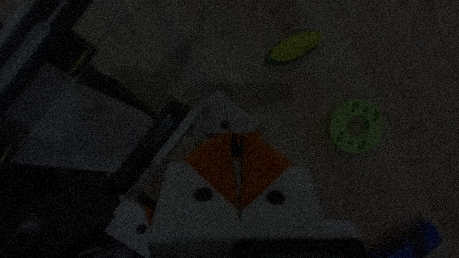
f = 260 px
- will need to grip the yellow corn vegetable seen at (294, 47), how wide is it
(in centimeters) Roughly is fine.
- 3 cm.
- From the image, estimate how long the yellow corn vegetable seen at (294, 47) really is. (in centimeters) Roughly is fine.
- 9 cm.
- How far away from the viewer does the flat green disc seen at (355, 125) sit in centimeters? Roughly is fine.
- 43 cm.
